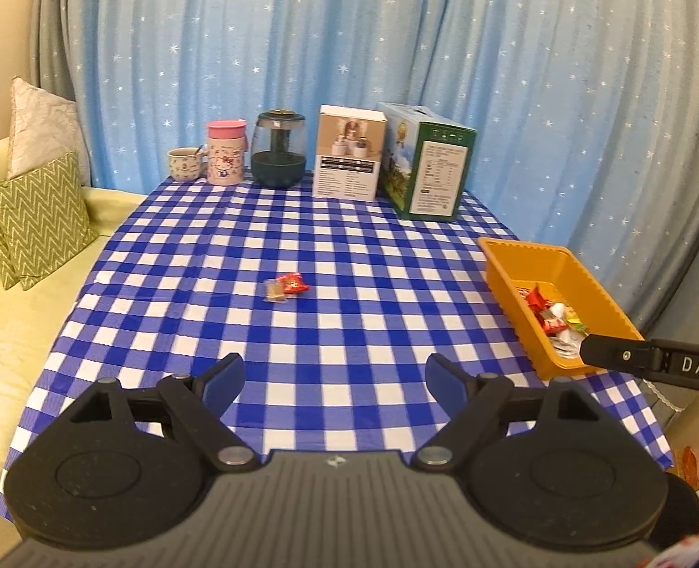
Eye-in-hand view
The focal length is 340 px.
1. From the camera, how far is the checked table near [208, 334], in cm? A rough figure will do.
It's 37 centimeters away.
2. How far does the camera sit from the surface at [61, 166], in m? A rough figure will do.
It's 0.80 meters away.
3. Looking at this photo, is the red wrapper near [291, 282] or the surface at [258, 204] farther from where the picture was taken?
I'd go with the surface at [258, 204].
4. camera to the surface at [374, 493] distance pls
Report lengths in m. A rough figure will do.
It's roughly 0.05 meters from the lens.
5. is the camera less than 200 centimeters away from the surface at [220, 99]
Yes.
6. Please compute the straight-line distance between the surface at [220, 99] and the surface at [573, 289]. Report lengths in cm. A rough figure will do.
103 centimeters or so.
